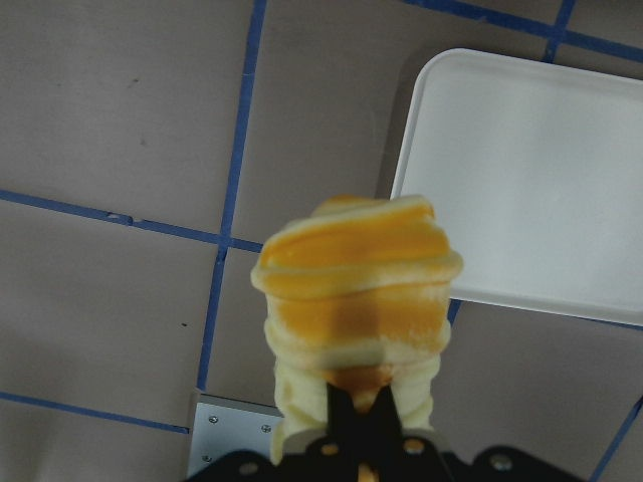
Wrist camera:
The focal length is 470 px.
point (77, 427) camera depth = 540 mm
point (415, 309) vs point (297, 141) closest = Point (415, 309)
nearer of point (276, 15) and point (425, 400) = Point (425, 400)
